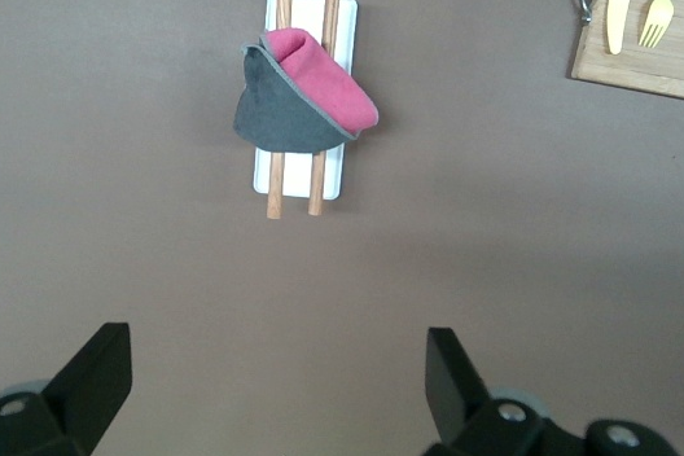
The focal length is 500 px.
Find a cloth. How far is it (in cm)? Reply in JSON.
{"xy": [299, 102], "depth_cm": 46.1}
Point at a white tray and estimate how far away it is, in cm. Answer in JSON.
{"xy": [308, 5], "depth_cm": 58.1}
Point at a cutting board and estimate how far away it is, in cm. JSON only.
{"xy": [683, 69], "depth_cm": 57.2}
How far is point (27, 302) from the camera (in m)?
0.66
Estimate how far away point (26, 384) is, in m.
0.67
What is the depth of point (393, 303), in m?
0.64
